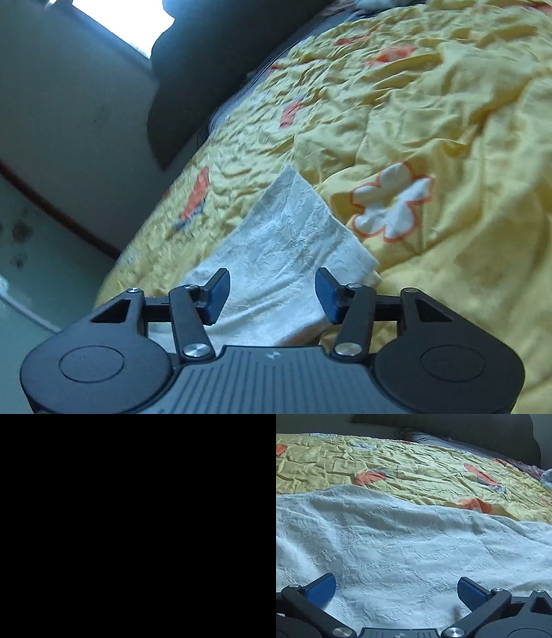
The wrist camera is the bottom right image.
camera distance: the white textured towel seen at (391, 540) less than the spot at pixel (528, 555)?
yes
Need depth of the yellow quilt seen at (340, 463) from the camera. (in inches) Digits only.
13.6
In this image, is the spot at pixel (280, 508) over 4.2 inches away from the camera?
yes
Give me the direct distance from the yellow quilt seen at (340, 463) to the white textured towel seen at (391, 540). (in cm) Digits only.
23.9
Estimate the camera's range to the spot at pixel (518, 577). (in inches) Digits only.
7.9
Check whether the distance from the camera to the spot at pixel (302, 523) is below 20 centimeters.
yes
